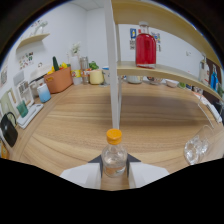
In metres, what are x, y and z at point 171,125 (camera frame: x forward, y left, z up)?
(0.226, -0.186, -0.040)

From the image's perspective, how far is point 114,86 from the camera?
134mm

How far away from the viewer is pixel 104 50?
5.016ft

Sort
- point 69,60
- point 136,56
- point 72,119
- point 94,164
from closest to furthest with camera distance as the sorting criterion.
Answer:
1. point 94,164
2. point 136,56
3. point 72,119
4. point 69,60

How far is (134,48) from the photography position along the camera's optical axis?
56.04 inches

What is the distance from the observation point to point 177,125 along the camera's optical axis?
0.222 m

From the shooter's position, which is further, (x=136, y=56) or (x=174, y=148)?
(x=174, y=148)

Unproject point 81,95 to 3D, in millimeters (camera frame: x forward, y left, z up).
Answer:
(429, 158, 89)

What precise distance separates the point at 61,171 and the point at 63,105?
11.93 inches

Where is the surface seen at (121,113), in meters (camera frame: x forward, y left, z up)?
(0.290, -0.031, -0.003)

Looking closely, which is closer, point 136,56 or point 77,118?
point 136,56

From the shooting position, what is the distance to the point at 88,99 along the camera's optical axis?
15.22 inches

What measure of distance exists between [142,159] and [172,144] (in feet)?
0.307

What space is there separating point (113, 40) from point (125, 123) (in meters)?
0.213

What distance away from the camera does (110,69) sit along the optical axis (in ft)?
0.386

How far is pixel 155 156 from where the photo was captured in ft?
0.521

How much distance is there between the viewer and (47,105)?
38.4cm

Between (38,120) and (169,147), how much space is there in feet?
1.591

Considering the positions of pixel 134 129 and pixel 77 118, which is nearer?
pixel 134 129

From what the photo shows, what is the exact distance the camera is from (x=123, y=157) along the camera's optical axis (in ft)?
0.324

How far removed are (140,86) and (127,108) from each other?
0.835 feet

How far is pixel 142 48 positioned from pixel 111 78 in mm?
74

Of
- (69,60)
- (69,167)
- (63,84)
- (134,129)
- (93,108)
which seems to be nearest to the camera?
(69,167)
